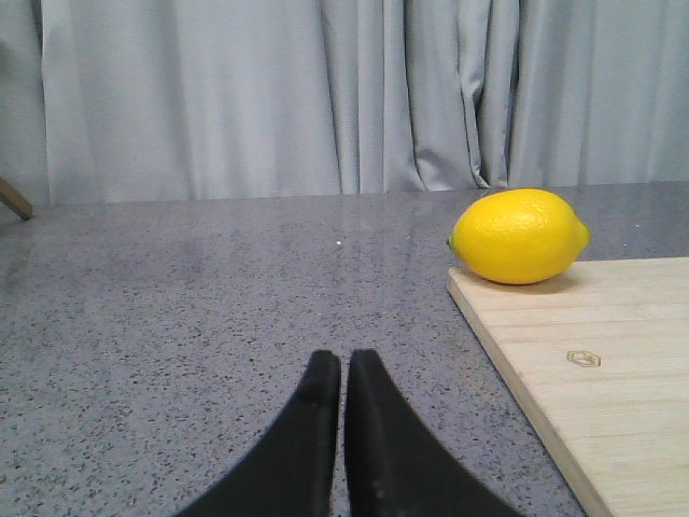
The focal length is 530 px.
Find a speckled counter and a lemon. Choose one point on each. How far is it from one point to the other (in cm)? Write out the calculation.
Speckled counter: at (214, 302), depth ≈ 40.5 cm
Lemon: at (518, 237), depth ≈ 34.5 cm
Gap across the image ≈ 21.7 cm
Depth gap = 40.5 - 34.5 = 6.0 cm
Straight-line distance = √(gap across the image² + depth gap²) = √(21.7² + 6.0²) = 22.5 cm
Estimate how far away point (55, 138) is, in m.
0.656
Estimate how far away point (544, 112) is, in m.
0.715
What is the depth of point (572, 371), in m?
0.275
